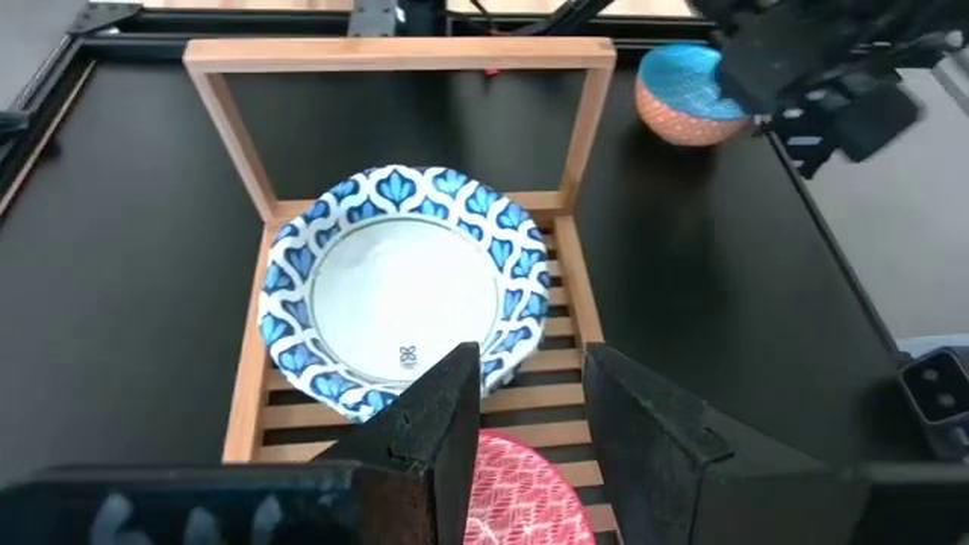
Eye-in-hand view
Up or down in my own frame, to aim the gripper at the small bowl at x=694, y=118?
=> up
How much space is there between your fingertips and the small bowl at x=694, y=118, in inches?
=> 16.7
